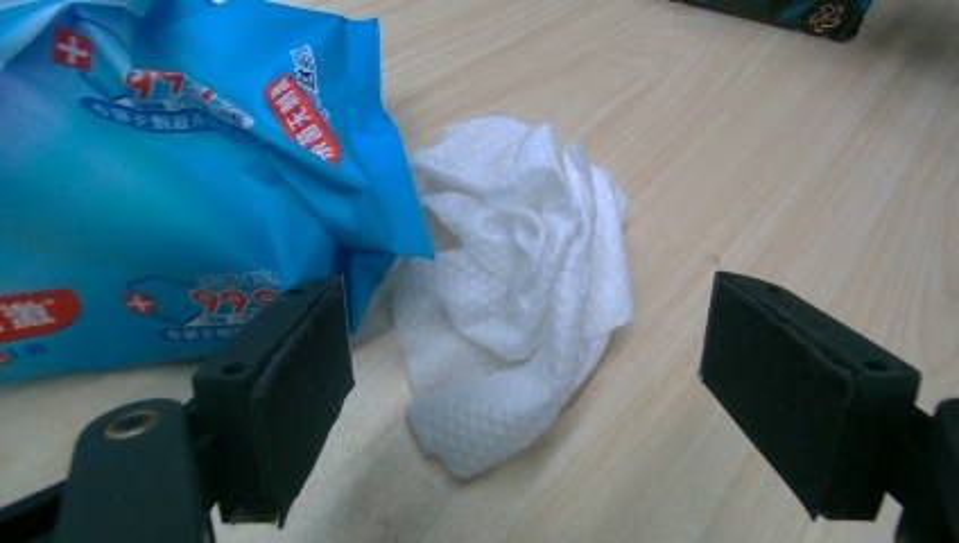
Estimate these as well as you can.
If the robot picked up the blue wipes pack @ (170,182), it would carry it to the crumpled white wipe @ (514,283) by moving it to the right in the frame.
Along the image's vertical axis, the crumpled white wipe @ (514,283) is displaced from the blue wipes pack @ (170,182) in this direction: down.
